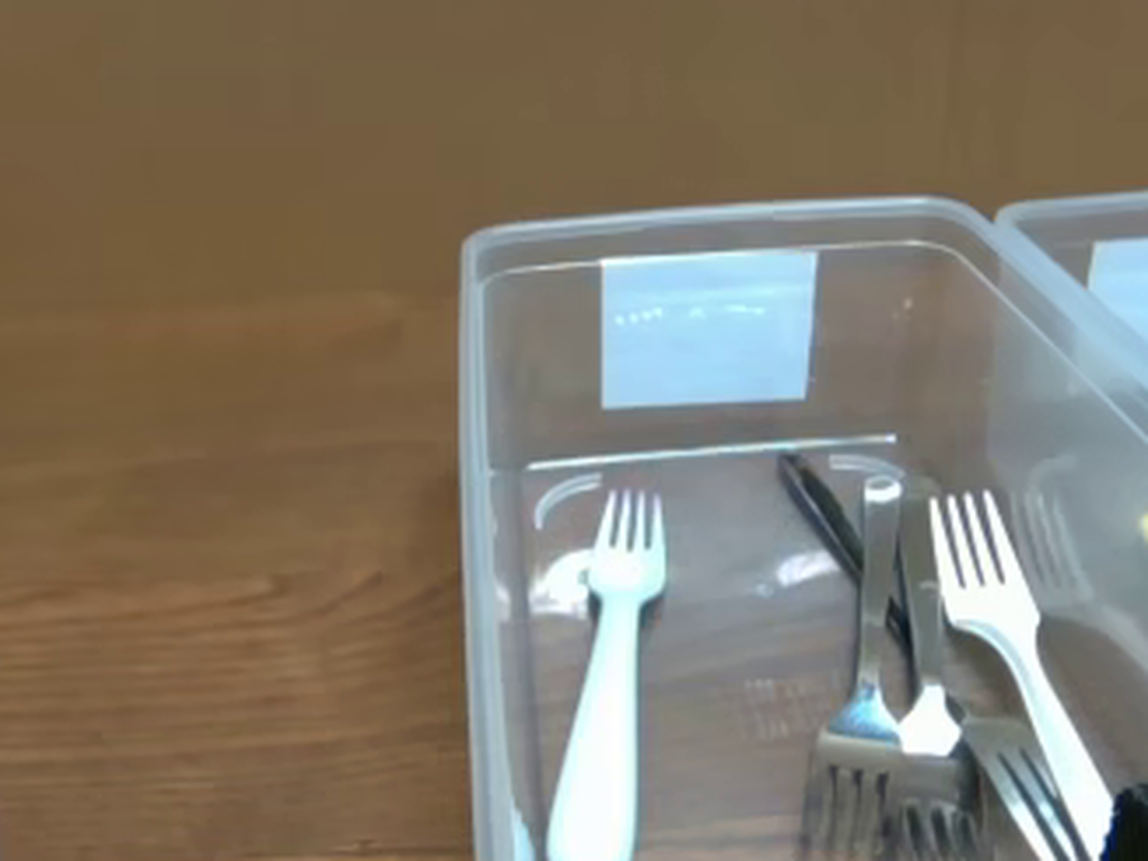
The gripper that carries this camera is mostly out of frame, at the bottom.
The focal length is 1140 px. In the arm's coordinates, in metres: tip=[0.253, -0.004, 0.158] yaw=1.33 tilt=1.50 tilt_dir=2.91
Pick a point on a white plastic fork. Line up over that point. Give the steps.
White plastic fork: pixel (603, 701)
Spot straight below the gripper: below the image
Gap right in the image ≈ 0.009 m
Gap up in the image ≈ 0.178 m
Image right, in the arm's axes = (cos(yaw), sin(yaw)) = (cos(1.33), sin(1.33)) = (0.238, 0.971)
Image up, in the arm's axes = (-sin(yaw), cos(yaw)) = (-0.971, 0.238)
Move = gap right · image right + gap up · image up = 0.009 · (0.238, 0.971) + 0.178 · (-0.971, 0.238) = (-0.171, 0.051) m
Target = tip + move = (0.253, -0.004) + (-0.171, 0.051) = (0.082, 0.047) m
Distance to move = √((-0.171)² + 0.051²) = 0.178 m
Lined up already (within 0.02 m)? 0.178 ≥ 0.02, so no
